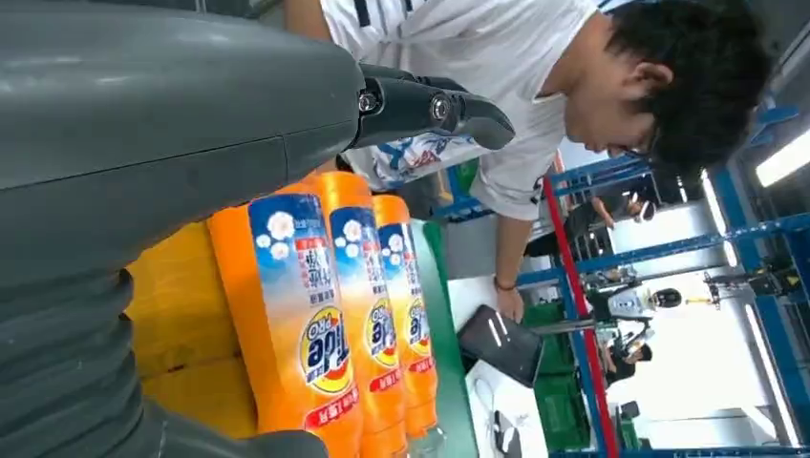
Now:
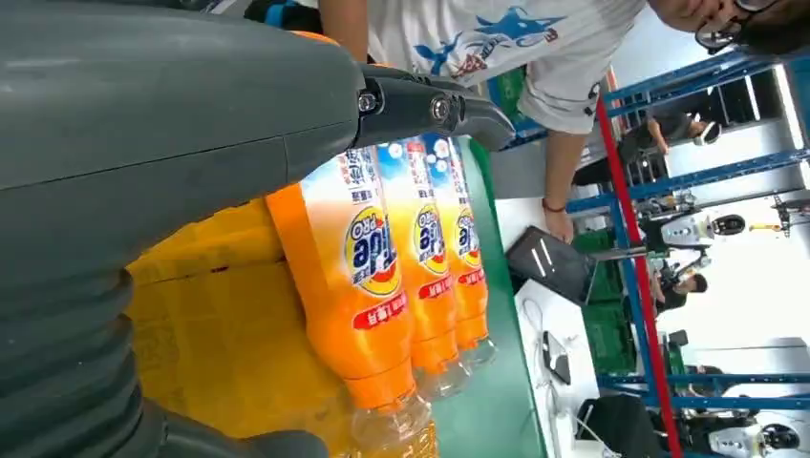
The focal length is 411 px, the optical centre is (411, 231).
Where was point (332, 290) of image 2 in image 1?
[286, 390]
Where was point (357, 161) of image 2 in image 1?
[316, 265]
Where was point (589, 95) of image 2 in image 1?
[534, 187]
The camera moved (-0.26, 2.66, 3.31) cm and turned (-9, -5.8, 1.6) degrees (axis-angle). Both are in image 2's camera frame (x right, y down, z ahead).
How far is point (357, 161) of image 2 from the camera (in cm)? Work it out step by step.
In image 1: (316, 265)
Lens distortion: small
Corrected for the turn = (316, 265) rotated by (9, 5.8, -1.6) degrees = (359, 202)
Disparity in y = 202 − 161 = 41 px
Pixels from centre = 202 − 231 = -29 px
Depth = (focal length × move down − pixels from centre × move ahead) / disparity = (411 × 2.66 − (-29) × 3.31) / 41 = (1093.26 − (-95.99)) / 41 = 1189.25 / 41 = 29.0 cm
